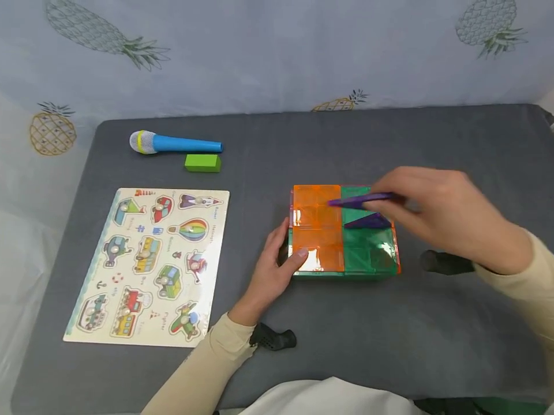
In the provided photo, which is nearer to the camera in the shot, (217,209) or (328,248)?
(328,248)

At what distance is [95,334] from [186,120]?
48.1 centimetres

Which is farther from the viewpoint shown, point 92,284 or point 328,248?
point 92,284

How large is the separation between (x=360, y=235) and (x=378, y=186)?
0.524 feet

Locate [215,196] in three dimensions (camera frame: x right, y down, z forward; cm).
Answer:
(-11.9, -2.4, 52.6)

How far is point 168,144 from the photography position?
554mm

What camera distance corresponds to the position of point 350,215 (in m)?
0.407

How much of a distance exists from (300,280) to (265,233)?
0.117 m

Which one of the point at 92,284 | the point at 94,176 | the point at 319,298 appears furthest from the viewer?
the point at 94,176

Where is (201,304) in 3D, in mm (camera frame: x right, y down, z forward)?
(-124, 178, 450)

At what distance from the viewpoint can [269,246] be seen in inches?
16.29

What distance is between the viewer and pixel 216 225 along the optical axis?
50.4cm

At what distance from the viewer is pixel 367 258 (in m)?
0.380

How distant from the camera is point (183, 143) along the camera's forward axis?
55.6 cm

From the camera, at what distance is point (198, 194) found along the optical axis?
0.532m

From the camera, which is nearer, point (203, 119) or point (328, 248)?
point (328, 248)

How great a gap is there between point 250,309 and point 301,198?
195 millimetres

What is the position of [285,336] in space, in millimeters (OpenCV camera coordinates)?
(13, 211, 389)

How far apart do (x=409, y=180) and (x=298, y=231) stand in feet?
0.686

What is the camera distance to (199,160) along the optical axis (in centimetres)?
53.4

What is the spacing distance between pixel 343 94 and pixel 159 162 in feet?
1.364

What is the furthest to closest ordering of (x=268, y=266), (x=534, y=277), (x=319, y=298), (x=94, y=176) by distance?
1. (x=94, y=176)
2. (x=319, y=298)
3. (x=268, y=266)
4. (x=534, y=277)

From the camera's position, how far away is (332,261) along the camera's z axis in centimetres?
38.0
